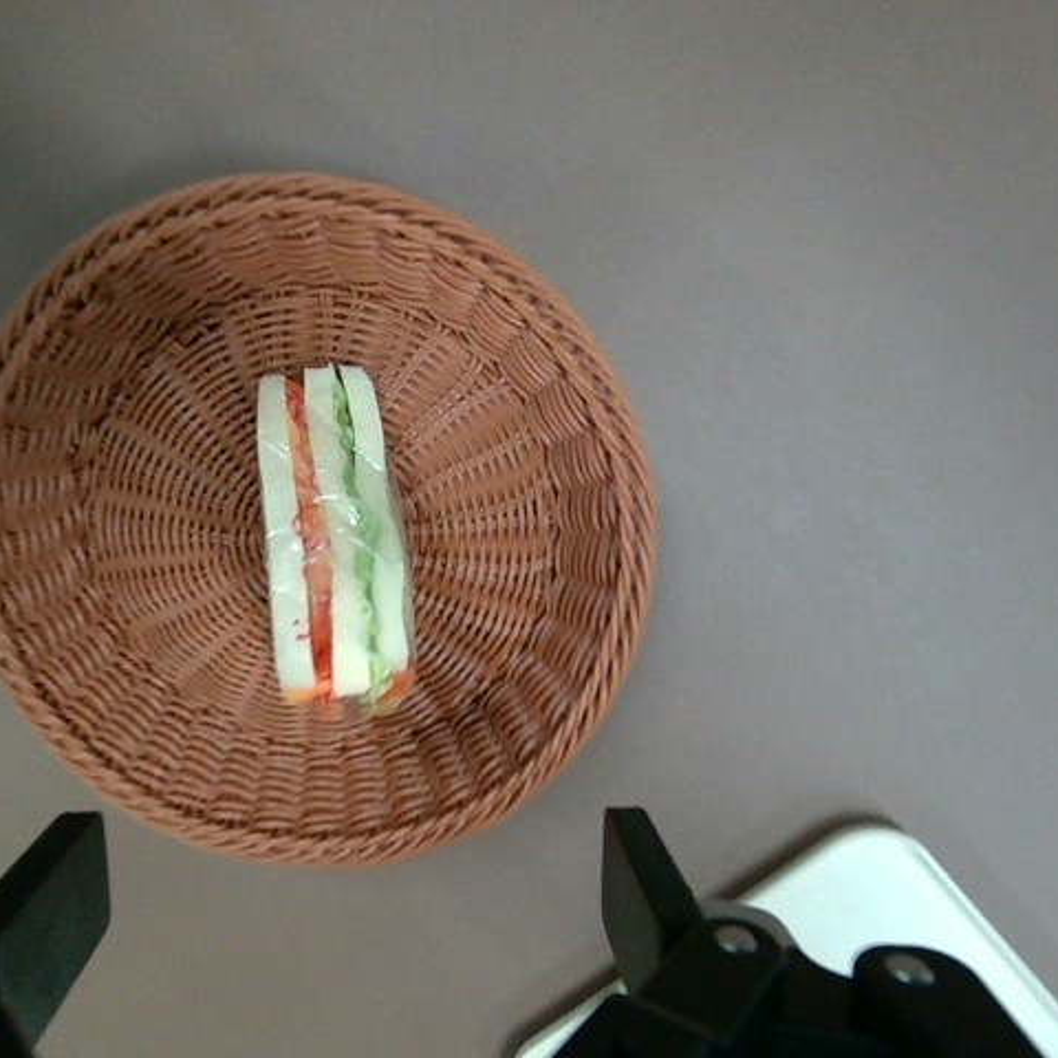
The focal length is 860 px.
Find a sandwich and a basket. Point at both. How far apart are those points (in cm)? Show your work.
Sandwich: pixel (333, 541), depth ≈ 30.9 cm
Basket: pixel (82, 441), depth ≈ 38.1 cm
Difference across the image ≈ 13.1 cm
Depth difference = 38.1 − 30.9 = 7.2 cm
Straight-line distance = √(difference across the image² + depth difference²) = √(13.1² + 7.2²) = 14.9 cm
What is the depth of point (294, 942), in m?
0.46
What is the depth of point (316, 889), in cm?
45.4
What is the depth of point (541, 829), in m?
0.44
